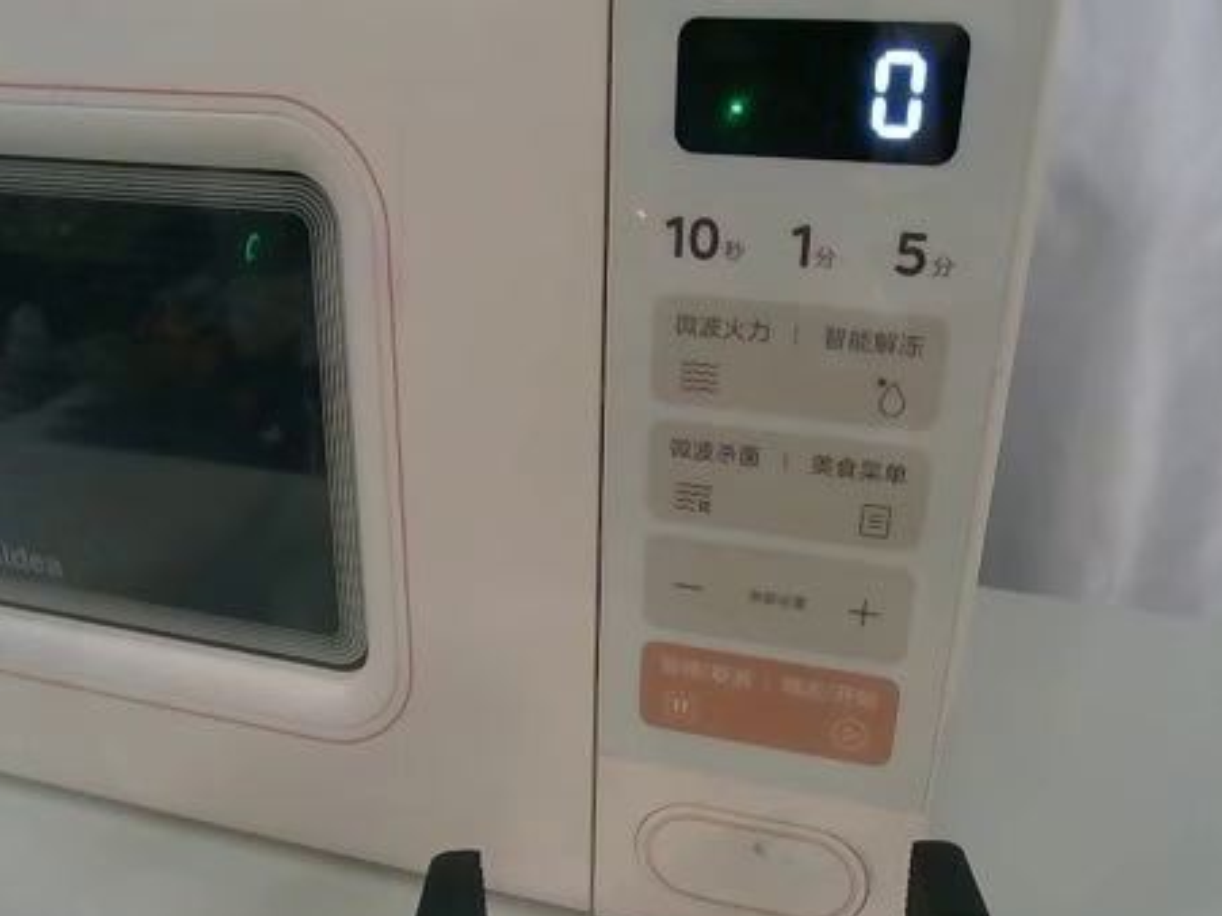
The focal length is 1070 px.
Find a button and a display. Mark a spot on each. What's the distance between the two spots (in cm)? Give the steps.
Button: pixel (722, 857), depth ≈ 26.4 cm
Display: pixel (806, 90), depth ≈ 19.6 cm
Gap in the image plane ≈ 16.3 cm
Depth gap = 26.4 - 19.6 = 6.8 cm
Straight-line distance = sqrt(gap in the image plane^2 + depth gap^2) = sqrt(16.3^2 + 6.8^2) = 17.7 cm
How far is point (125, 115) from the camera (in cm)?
23.5
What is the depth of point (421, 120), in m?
0.218
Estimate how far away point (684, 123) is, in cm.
20.4
